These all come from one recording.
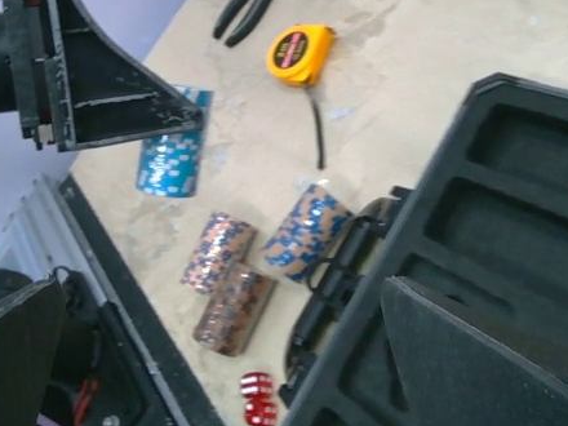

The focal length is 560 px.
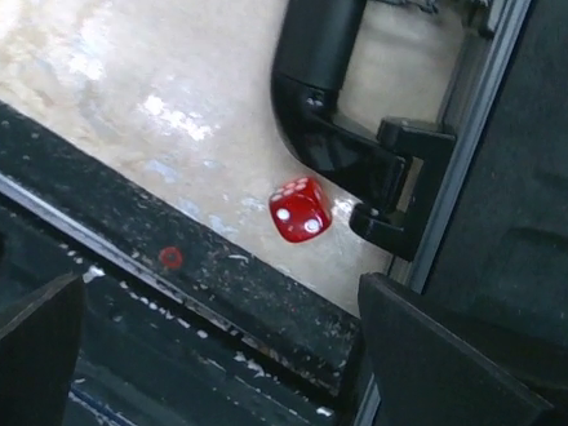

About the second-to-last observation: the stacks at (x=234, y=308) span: 3 inches.
